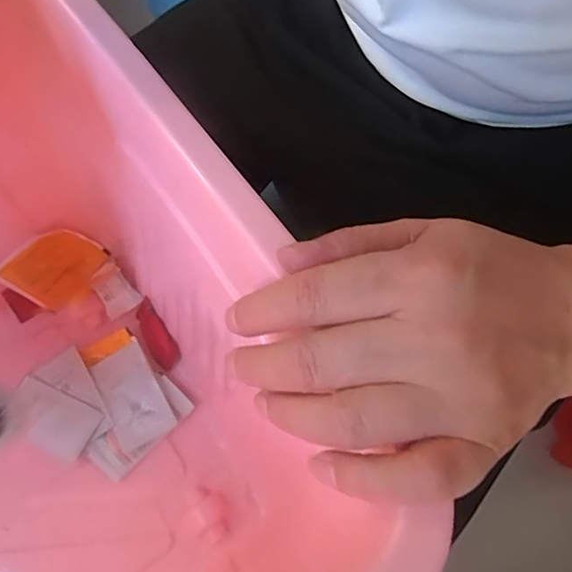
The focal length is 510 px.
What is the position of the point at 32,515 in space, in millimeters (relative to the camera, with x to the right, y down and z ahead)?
(-204, 185, 408)

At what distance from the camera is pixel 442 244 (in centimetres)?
17.9

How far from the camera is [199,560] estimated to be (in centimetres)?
39.9

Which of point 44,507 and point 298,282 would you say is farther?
point 44,507

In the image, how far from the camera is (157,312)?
45.9 centimetres

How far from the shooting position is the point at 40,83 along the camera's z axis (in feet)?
1.058

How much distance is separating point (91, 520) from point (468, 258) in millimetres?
379

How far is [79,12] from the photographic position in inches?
10.24

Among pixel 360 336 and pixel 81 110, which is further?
pixel 81 110

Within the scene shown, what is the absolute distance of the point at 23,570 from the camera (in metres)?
0.391

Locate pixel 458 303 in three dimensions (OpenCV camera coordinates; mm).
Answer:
(55, 6, 165)

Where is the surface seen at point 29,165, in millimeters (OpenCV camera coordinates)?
(-205, -97, 399)

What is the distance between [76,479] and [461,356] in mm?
373

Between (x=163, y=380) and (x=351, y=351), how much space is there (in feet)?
1.054

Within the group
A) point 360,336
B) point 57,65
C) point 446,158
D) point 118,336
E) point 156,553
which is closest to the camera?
point 360,336

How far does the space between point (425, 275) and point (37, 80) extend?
0.288 meters

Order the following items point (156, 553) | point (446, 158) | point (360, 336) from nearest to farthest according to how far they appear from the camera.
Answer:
point (360, 336) → point (446, 158) → point (156, 553)

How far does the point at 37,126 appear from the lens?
1.155 ft

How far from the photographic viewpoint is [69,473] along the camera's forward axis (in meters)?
0.424

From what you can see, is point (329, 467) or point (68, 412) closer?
point (329, 467)

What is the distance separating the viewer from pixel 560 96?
11.80 inches

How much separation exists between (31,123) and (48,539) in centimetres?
31.9

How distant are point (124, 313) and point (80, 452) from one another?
0.129 metres
